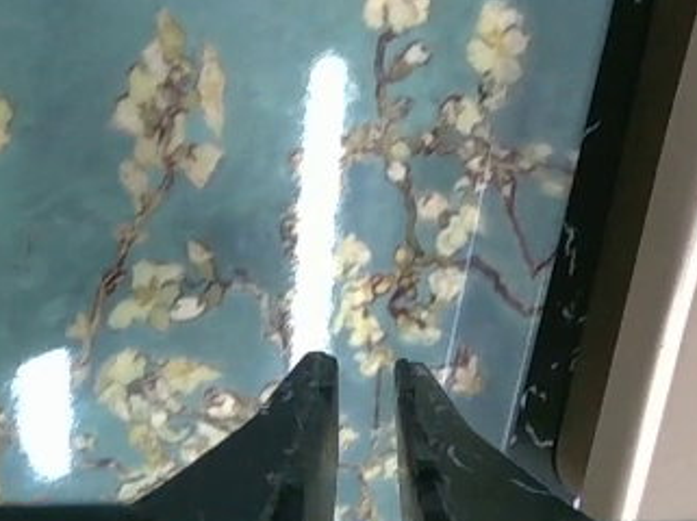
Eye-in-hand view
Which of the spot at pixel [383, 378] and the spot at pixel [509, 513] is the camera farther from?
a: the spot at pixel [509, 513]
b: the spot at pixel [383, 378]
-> b
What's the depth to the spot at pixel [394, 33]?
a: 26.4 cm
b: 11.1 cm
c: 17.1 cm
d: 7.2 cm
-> c
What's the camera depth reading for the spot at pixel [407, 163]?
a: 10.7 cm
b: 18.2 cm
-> b
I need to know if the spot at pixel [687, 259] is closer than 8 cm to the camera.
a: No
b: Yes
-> a
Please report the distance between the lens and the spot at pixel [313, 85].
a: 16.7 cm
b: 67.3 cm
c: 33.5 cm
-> a
